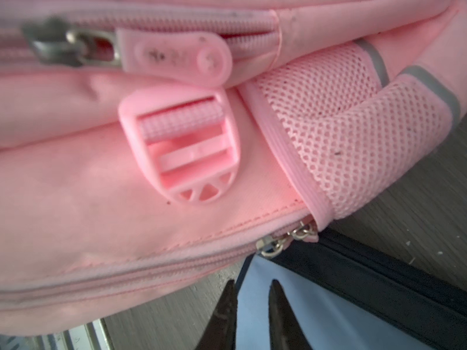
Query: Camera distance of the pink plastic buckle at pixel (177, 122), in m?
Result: 0.059 metres from the camera.
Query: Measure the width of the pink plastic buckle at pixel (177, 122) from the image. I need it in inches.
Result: About 1.2 inches across.
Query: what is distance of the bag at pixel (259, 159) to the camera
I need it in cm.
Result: The depth is 7.7 centimetres.
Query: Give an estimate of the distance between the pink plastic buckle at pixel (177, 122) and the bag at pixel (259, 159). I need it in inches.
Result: They're about 1.3 inches apart.
